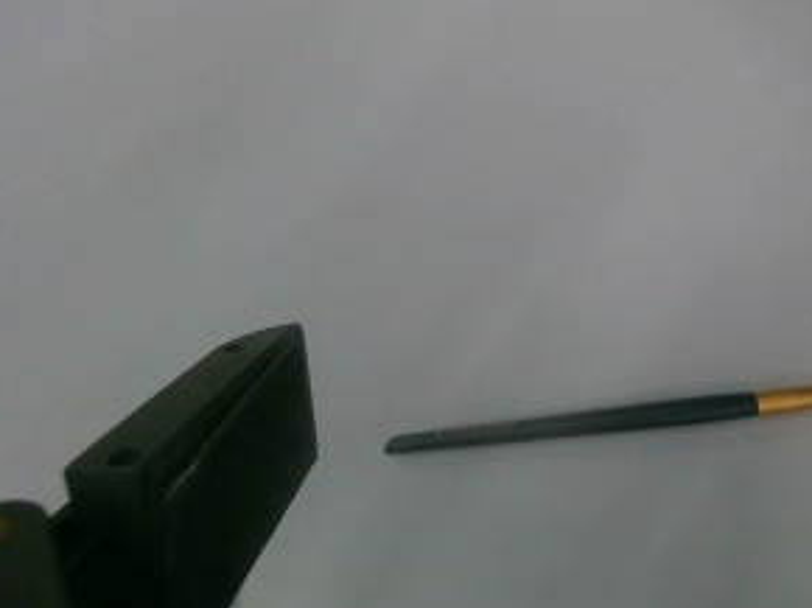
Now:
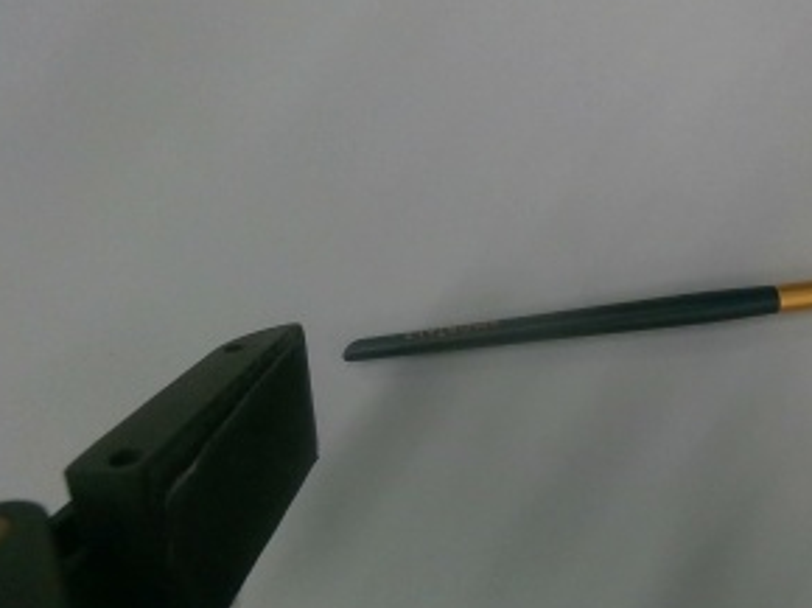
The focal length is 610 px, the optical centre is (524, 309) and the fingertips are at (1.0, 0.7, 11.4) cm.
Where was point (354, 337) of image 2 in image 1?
[393, 433]
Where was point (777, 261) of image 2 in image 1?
[757, 372]
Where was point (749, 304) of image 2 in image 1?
[732, 408]
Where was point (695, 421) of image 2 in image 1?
[689, 512]
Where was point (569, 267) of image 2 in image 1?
[576, 375]
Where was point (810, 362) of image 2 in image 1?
[789, 457]
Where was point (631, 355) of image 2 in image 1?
[631, 452]
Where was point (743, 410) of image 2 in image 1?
[731, 502]
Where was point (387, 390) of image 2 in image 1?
[419, 481]
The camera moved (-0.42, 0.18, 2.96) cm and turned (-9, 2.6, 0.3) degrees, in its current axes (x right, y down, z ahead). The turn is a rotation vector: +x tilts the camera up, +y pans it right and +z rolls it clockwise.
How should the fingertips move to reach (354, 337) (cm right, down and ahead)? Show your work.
Match in image 1: (393, 433)
Lens distortion: small
With the camera's turn undone = (393, 433) rotated by (9, -2.6, -0.3) degrees = (367, 337)
Parallax in x = 367 - 354 = 13 px
Pixels from centre = 367 - 524 = -157 px
Depth = (focal length * move right - pixels from centre * move ahead) / parallax = (610 * (-0.42) - (-157) * 2.96) / 13 = (-256.2 - (-464.72)) / 13 = 208.52 / 13 = 16.0 cm
Right of the camera = (x - centre x) * depth / focal length = (354 - 524) * 16.0 / 610 = -4.5 cm
Down from the camera = (y - centre y) * depth / focal length = (337 - 309) * 16.0 / 610 = 0.7 cm
Offset = (right, down, depth) - fingertips = (-4.5, 0.7, 16.0) - (1.0, 0.7, 11.4) = (-5.5, 0.0, 4.6) cm
Between the fingers? no
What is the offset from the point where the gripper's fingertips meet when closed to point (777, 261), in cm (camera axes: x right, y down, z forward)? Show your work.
Match in image 1: (757, 372)
Lens distortion: small
With the camera's turn undone = (757, 372) rotated by (9, -2.6, -0.3) degrees = (725, 275)
Parallax in x = 725 - 777 = -52 px
Pixels from centre = 725 - 524 = 201 px
Depth = (focal length * move right - pixels from centre * move ahead) / parallax = (610 * (-0.42) - 201 * 2.96) / (-52) = (-256.2 - 594.96) / (-52) = -851.16 / (-52) = 16.4 cm
Right of the camera = (x - centre x) * depth / focal length = (777 - 524) * 16.4 / 610 = 6.8 cm
Down from the camera = (y - centre y) * depth / focal length = (261 - 309) * 16.4 / 610 = -1.3 cm
Offset = (right, down, depth) - fingertips = (6.8, -1.3, 16.4) - (1.0, 0.7, 11.4) = (5.8, -2.0, 5.0) cm
Between the fingers? no
